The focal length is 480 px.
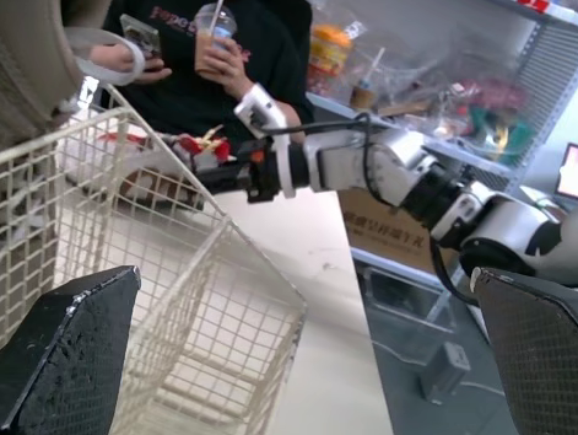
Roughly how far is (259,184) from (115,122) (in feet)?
0.81

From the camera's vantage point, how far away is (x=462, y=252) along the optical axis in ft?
1.51

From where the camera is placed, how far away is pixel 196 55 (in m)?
0.95

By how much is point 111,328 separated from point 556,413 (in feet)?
0.24

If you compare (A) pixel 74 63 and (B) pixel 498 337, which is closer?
(B) pixel 498 337

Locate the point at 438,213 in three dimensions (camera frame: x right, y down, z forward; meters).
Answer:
(0.142, -0.003, 0.468)

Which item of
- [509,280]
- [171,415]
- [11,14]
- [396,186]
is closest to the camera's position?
[509,280]

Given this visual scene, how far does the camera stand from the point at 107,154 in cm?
28.2

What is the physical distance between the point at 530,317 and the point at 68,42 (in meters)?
0.18

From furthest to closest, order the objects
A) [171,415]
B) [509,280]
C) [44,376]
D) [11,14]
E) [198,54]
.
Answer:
[198,54] > [171,415] > [11,14] > [509,280] > [44,376]

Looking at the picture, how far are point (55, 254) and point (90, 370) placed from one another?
0.21 m

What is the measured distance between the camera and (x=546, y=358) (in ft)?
0.26

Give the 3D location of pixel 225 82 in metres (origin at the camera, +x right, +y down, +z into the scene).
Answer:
(-0.128, -0.267, 0.979)

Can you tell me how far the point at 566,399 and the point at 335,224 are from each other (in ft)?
2.04

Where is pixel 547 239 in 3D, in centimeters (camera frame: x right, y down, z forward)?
(21.7, 1.9, 41.6)

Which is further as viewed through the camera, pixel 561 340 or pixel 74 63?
pixel 74 63

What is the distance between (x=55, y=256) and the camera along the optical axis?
264 mm

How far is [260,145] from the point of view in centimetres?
51.8

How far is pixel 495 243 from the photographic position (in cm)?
43.6

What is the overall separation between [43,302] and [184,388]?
295 millimetres

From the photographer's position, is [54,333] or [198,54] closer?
[54,333]

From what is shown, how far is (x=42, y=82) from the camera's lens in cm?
18.2

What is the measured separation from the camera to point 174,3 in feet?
3.37
